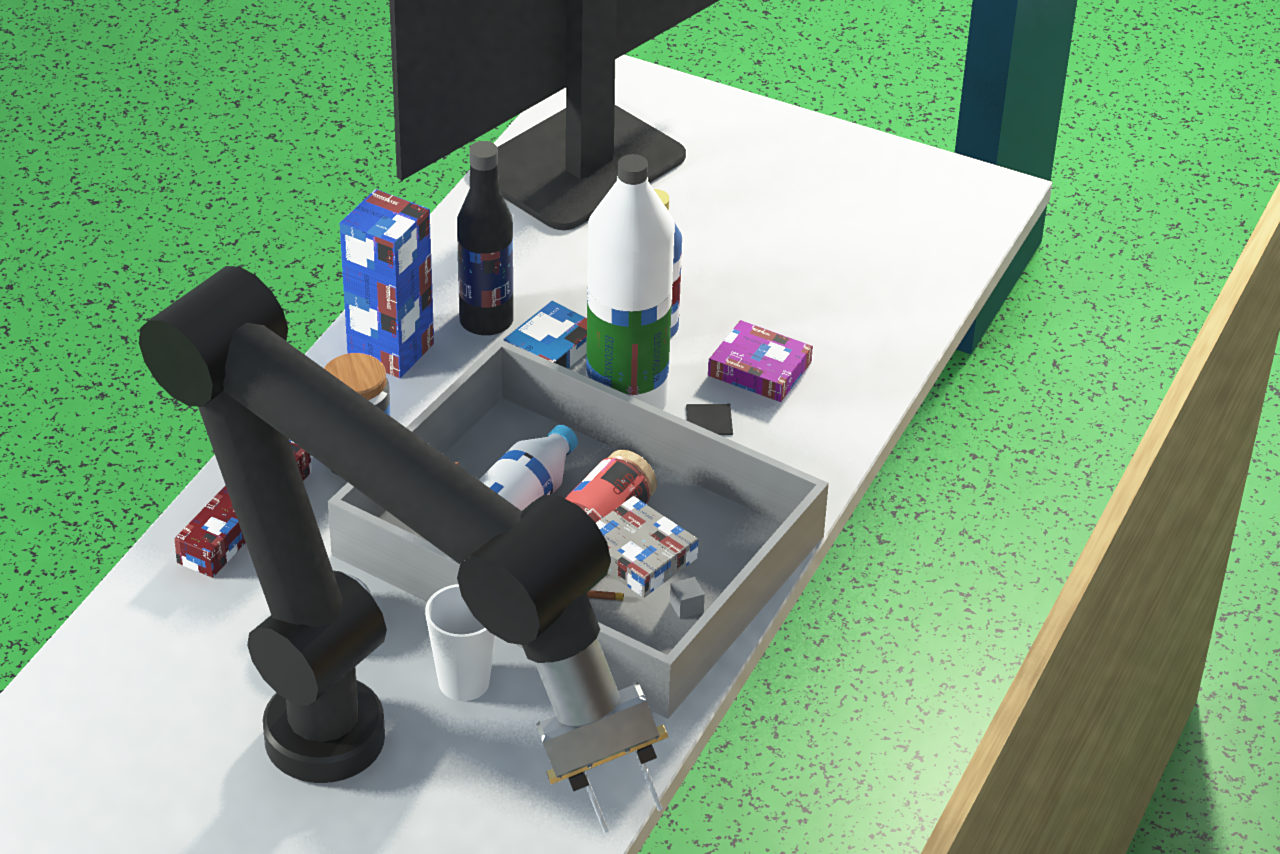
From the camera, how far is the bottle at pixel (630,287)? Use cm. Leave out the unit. 292
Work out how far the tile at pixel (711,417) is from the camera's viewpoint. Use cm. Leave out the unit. 305
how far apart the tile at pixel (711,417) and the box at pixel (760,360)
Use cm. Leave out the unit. 9
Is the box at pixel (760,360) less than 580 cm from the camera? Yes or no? Yes
